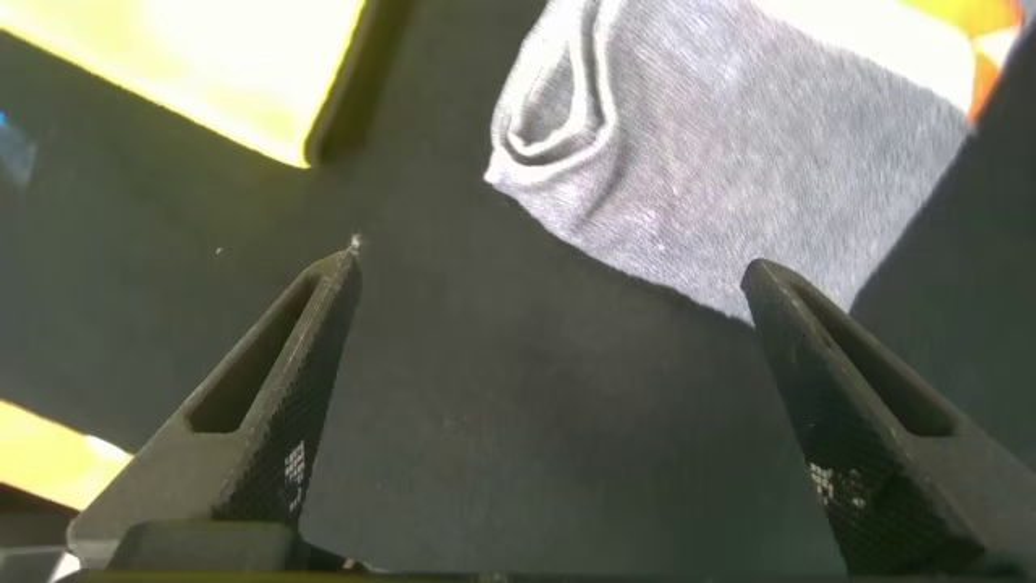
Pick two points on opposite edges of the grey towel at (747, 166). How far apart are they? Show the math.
Actual span ≈ 15.8 cm
Opposite edges: (520, 54), (896, 240)
Span in pixels = √((896 - 520)² + (240 - 54)²) = 419 px
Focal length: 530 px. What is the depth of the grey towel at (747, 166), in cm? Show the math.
Distance = focal length × actual span / span in pixels = 530 × 15.8 / 419 = 20.0 cm
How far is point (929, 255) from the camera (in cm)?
23.9
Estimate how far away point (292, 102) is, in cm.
23.8
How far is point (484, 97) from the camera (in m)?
0.239
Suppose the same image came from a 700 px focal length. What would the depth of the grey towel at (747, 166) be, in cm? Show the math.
Distance = focal length × actual span / span in pixels = 700 × 15.8 / 419 = 26.4 cm
